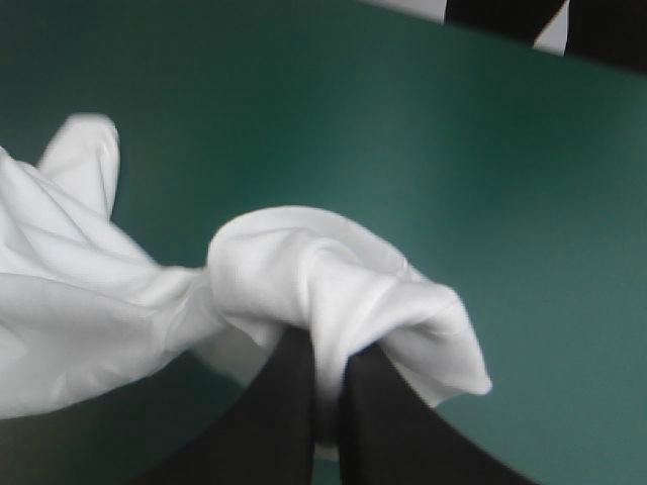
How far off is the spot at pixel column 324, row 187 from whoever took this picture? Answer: About 50.0 centimetres.
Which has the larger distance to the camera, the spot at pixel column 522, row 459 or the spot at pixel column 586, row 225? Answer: The spot at pixel column 586, row 225.
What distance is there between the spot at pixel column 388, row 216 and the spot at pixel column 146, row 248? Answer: About 23.3 centimetres, straight-line.
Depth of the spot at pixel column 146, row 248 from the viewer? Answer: Looks like 47.1 centimetres.
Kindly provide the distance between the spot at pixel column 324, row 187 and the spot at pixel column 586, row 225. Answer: It's about 25.5 centimetres.
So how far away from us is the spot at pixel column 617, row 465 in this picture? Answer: 39.0 centimetres or so.
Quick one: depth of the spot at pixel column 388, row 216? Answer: I'd estimate 48.6 centimetres.
